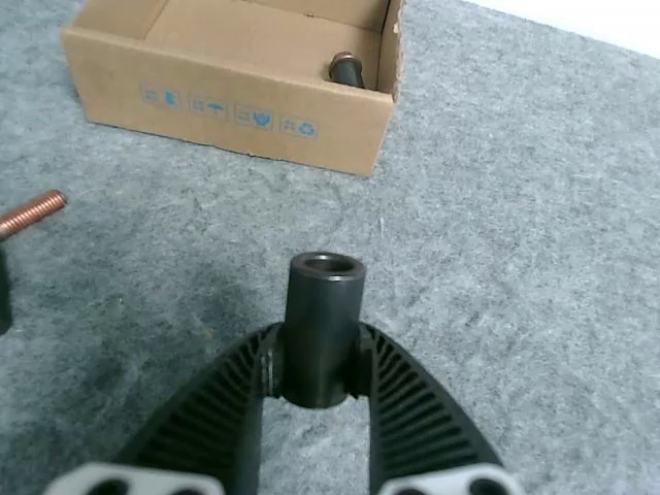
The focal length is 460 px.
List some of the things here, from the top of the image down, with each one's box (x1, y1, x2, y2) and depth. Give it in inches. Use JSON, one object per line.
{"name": "cardboard box", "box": [62, 0, 402, 175], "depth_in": 8.1}
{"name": "copper threaded rod", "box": [0, 191, 67, 240], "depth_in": 8.0}

